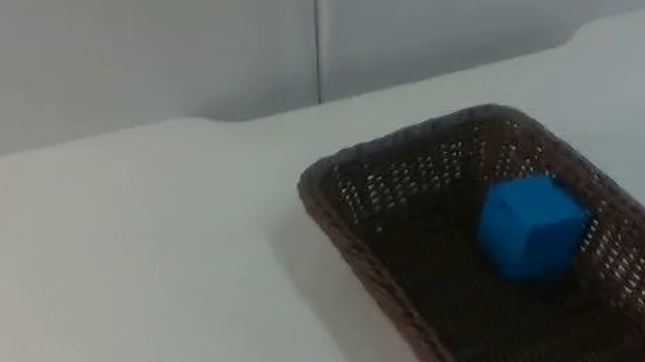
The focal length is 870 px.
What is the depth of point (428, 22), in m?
0.82
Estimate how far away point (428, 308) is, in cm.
59.5
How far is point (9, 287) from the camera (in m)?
0.62
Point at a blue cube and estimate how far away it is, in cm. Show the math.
Pixel: (532, 225)
Edge pixels: (490, 187), (569, 266)
Size in the image = √((569 - 490)² + (266 - 187)²) = 112 px
Real size ≈ 8.1 cm
Depth = focal length · real size / size in the image = 870 · 8.1 / 112 = 62.9 cm
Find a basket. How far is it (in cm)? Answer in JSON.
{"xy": [377, 274], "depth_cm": 54.1}
